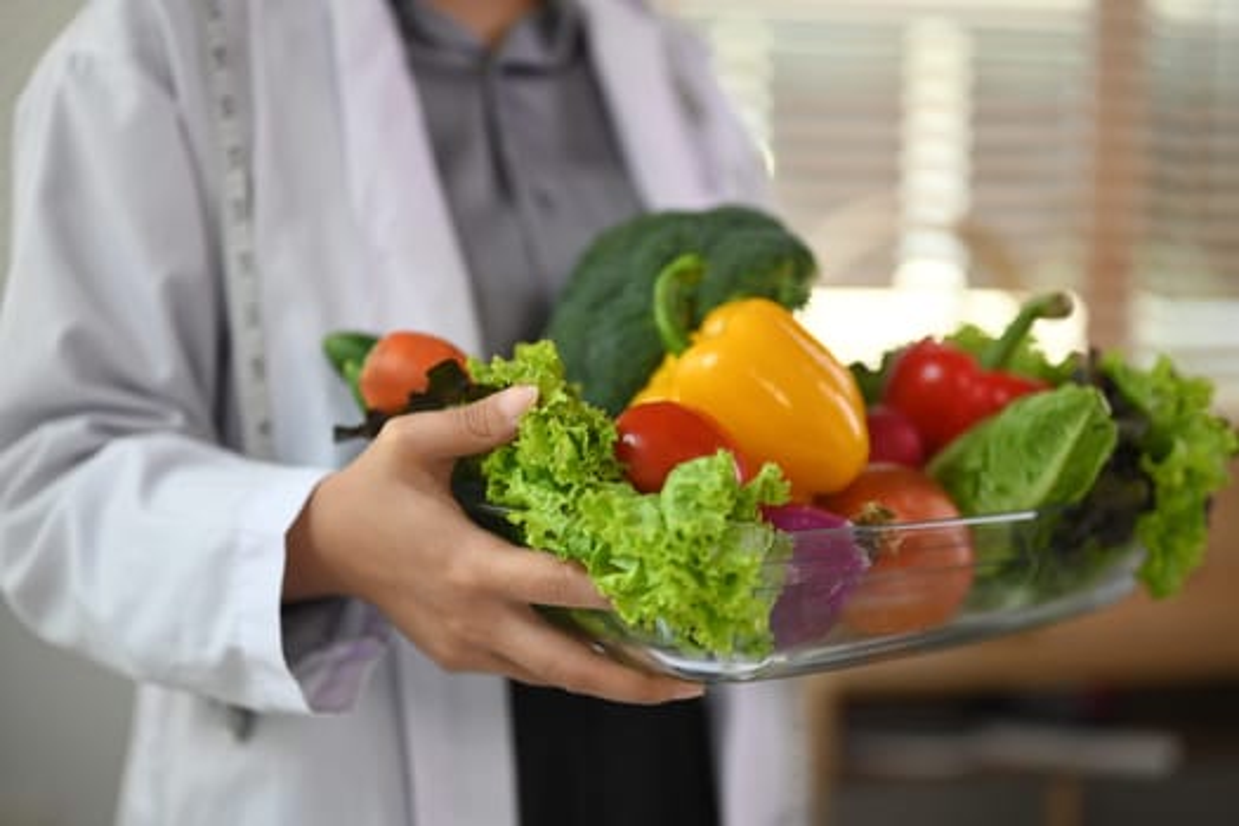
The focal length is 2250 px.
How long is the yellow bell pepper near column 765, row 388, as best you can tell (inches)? My estimate is 5.1 inches.
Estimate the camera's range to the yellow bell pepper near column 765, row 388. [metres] I'd estimate 1.105 metres.
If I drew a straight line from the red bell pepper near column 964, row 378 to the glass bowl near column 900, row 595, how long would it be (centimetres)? Estimated: 20.7 centimetres.
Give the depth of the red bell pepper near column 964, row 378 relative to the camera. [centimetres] Close to 122.3 centimetres.
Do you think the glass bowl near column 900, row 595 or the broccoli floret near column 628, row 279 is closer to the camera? Going with the glass bowl.
